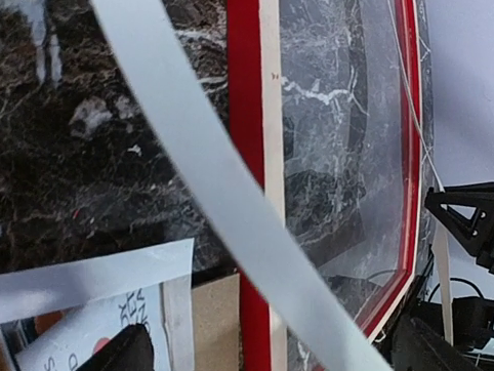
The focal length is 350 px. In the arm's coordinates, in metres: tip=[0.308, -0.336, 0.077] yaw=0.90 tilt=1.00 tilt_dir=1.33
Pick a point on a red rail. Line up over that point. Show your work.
Red rail: pixel (244, 115)
Spot straight below the gripper: (156, 293)
Gap right in the picture ~ 0.053 m
Gap up in the picture ~ 0.069 m
Picture right, in the arm's axes = (cos(yaw), sin(yaw)) = (cos(0.90), sin(0.90)) = (0.622, 0.783)
Picture up, in the arm's axes = (-sin(yaw), cos(yaw)) = (-0.783, 0.622)
Move = gap right * picture right + gap up * picture up = 0.053 * (0.622, 0.783) + 0.069 * (-0.783, 0.622) = (-0.021, 0.084) m
Target = tip + move = (0.308, -0.336) + (-0.021, 0.084) = (0.287, -0.252) m
Distance to move = sqrt((-0.021)**2 + 0.084**2) = 0.087 m
Lined up already (within 0.02 m)? 0.087 >= 0.02, so no
